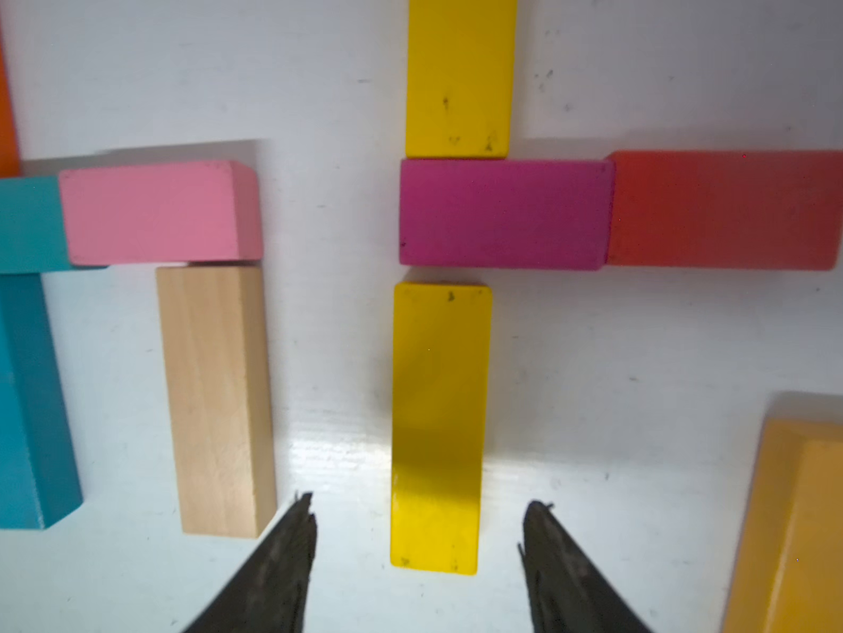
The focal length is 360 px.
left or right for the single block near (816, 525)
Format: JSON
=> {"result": "right"}
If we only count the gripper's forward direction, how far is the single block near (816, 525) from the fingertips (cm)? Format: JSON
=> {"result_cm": 1.0}
